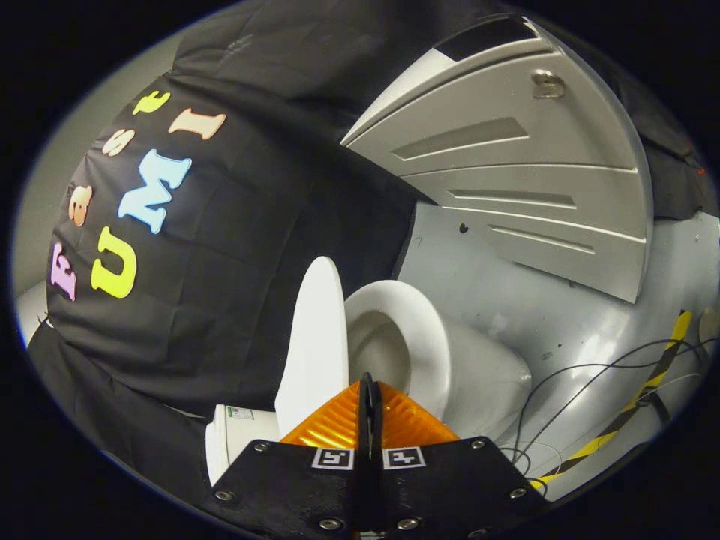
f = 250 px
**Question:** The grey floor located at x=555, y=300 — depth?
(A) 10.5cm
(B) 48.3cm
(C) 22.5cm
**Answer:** B

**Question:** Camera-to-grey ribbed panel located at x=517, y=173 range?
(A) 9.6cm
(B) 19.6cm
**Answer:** B

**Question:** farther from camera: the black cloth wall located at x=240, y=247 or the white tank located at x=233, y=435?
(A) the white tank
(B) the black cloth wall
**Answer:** B

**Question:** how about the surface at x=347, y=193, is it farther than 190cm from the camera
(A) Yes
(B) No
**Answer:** B

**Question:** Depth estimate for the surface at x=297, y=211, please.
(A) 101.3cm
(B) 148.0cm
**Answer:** A

